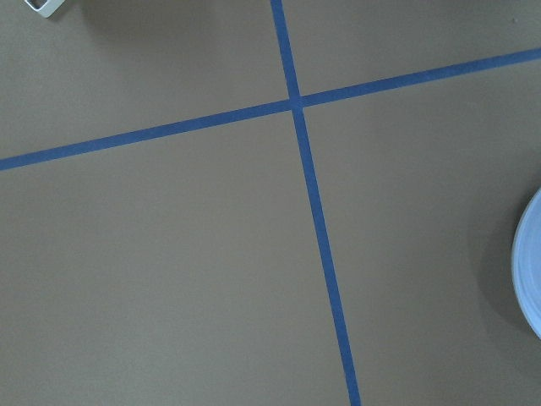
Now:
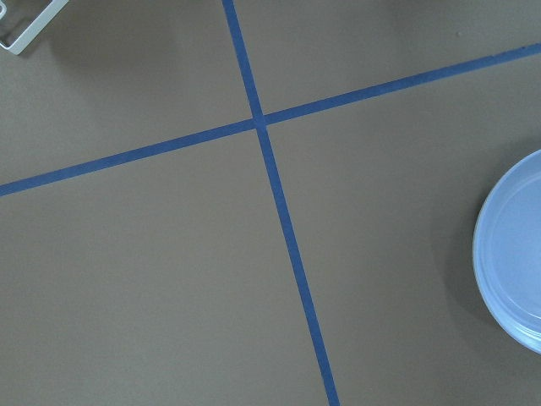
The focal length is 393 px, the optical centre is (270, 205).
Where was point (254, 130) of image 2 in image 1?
[290, 112]
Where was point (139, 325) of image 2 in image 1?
[159, 306]
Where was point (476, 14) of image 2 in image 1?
[536, 1]
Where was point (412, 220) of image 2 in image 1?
[450, 216]
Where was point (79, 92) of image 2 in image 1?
[110, 61]
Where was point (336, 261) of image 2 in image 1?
[367, 254]
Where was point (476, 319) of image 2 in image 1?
[507, 323]
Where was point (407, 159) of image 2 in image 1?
[449, 152]
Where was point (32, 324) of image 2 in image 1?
[51, 298]
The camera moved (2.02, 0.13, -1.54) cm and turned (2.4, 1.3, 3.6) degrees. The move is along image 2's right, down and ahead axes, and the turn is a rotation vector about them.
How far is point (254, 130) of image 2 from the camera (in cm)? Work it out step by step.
Match in image 1: (290, 112)
Lens distortion: small
With the camera's turn undone = (290, 112) rotated by (-2.4, -1.3, -3.6) degrees = (276, 128)
Parallax in x = 276 − 254 = 22 px
Pixels from centre = 276 − 270 = 6 px
Depth = (focal length × move right − pixels from centre × move ahead) / parallax = (393 × 2.02 − 6 × (-1.54)) / 22 = (793.86 − (-9.24)) / 22 = 803.1 / 22 = 36.5 cm
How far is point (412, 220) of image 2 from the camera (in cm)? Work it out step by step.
Match in image 1: (450, 216)
Lens distortion: small
With the camera's turn undone = (450, 216) rotated by (-2.4, -1.3, -3.6) degrees = (440, 221)
Parallax in x = 440 − 412 = 28 px
Pixels from centre = 440 − 270 = 170 px
Depth = (focal length × move right − pixels from centre × move ahead) / parallax = (393 × 2.02 − 170 × (-1.54)) / 28 = (793.86 − (-261.8)) / 28 = 1055.66 / 28 = 37.7 cm
